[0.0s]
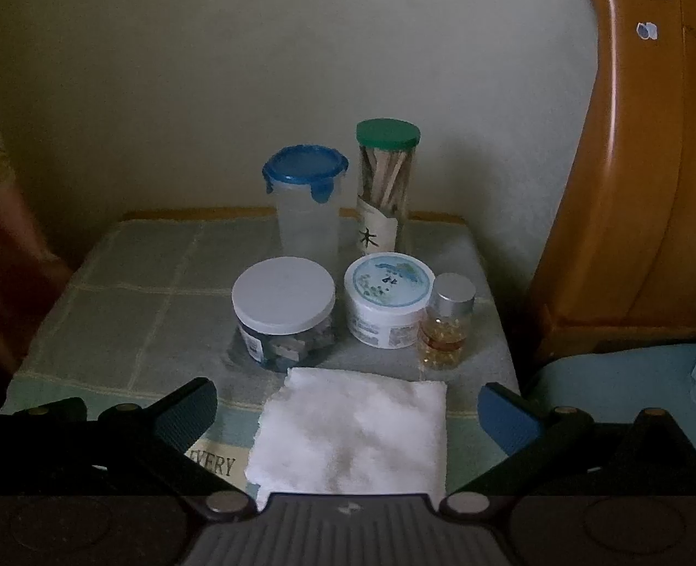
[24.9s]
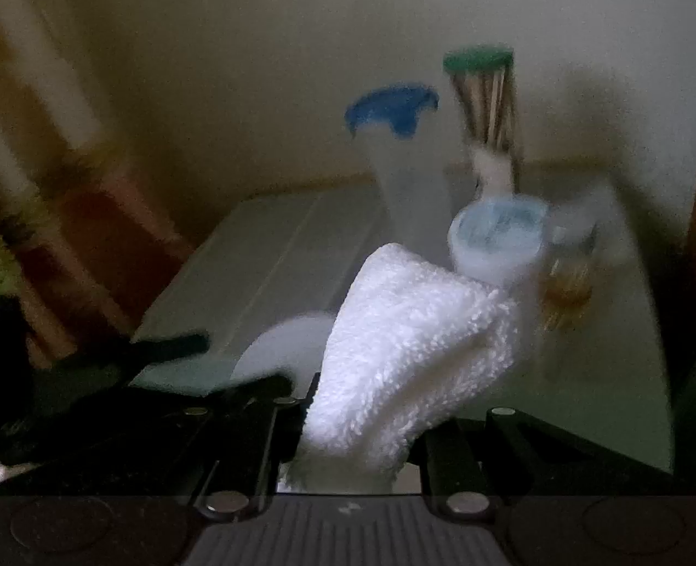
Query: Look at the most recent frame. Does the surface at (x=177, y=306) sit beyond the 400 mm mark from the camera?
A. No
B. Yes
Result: B
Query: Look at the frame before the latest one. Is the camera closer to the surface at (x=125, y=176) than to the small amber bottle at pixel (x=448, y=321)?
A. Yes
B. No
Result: B
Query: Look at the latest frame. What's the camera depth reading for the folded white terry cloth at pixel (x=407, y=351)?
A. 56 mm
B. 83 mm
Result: B
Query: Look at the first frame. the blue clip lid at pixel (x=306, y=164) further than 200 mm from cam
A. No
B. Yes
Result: B
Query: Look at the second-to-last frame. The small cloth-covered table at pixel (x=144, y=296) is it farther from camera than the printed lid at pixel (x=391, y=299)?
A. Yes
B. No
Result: A
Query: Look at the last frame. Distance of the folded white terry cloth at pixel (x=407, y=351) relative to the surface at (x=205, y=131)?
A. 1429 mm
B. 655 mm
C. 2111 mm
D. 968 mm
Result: B
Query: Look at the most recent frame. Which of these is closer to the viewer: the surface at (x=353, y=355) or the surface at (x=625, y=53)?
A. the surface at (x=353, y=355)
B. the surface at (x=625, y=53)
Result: A
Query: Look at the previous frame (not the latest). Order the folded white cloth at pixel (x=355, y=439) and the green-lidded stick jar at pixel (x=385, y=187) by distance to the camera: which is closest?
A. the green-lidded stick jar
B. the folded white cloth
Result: B
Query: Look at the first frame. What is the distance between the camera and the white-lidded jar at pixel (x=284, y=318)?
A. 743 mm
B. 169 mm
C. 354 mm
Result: C
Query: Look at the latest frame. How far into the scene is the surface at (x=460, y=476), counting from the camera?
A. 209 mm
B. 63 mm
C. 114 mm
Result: B
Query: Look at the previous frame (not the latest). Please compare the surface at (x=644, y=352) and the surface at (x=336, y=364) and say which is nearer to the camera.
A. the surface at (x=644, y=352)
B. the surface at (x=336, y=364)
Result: B
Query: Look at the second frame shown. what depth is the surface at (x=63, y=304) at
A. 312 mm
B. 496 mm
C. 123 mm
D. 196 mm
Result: B
